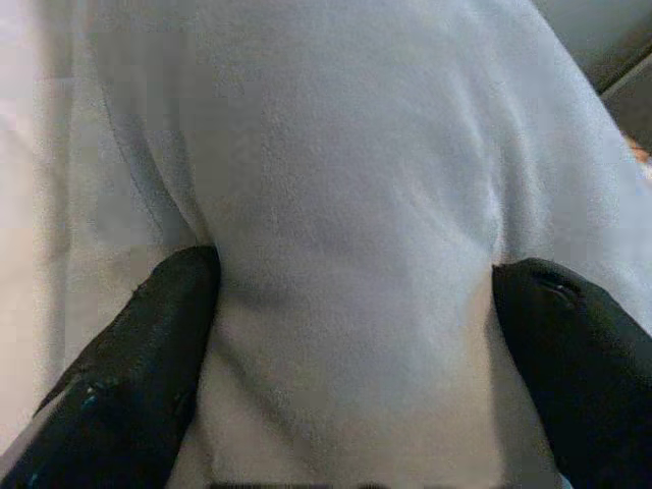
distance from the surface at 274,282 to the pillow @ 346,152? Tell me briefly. Straight line: 27 millimeters.
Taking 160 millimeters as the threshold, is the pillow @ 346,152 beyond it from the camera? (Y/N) N
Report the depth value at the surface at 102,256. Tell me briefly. Around 108 millimeters.
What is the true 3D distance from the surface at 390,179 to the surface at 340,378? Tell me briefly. Looks like 36 millimeters.
